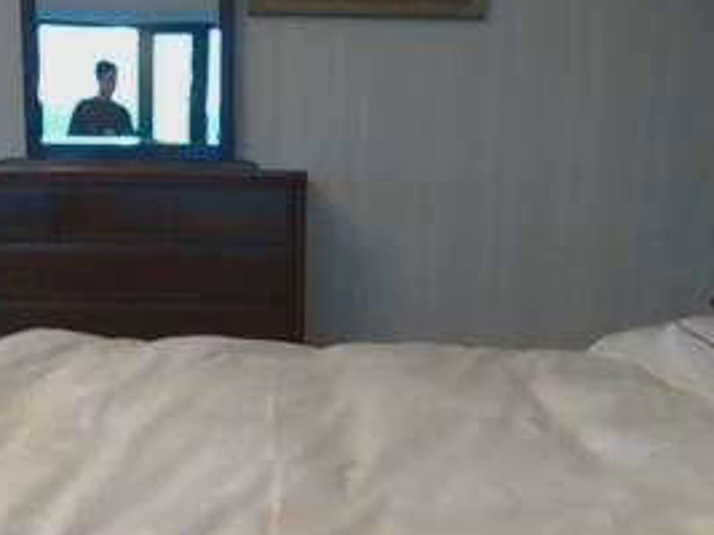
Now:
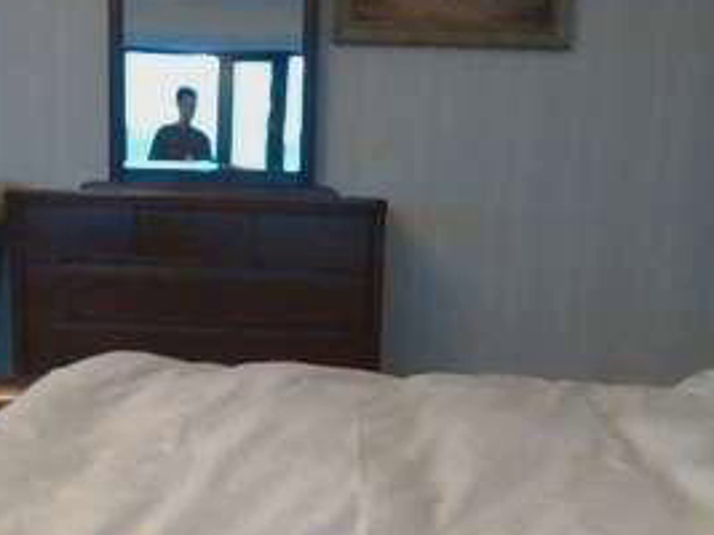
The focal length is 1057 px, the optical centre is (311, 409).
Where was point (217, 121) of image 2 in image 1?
[137, 95]
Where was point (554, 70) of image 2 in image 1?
[470, 40]
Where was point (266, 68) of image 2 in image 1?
[185, 40]
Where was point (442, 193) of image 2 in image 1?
[363, 165]
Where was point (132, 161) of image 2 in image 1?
[49, 137]
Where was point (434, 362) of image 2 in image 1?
[354, 332]
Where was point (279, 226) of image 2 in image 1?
[199, 200]
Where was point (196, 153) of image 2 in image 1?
[116, 128]
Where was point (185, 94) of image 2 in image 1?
[104, 68]
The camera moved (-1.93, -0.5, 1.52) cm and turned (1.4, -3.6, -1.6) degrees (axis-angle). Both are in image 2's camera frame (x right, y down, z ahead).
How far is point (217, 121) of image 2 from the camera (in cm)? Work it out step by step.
Match in image 1: (137, 95)
Lens distortion: small
With the camera's turn undone = (137, 95) rotated by (-1.4, 3.6, 1.6) degrees = (214, 122)
Parallax in x = 214 - 217 = -3 px, too small to triangulate
Estimated depth ~ 353.7 cm
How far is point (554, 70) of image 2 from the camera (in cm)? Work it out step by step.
Match in image 1: (470, 40)
Lens distortion: small
With the camera's turn undone = (470, 40) rotated by (-1.4, 3.6, 1.6) degrees = (547, 70)
Parallax in x = 547 - 554 = -7 px, too small to triangulate
Estimated depth ~ 350.6 cm
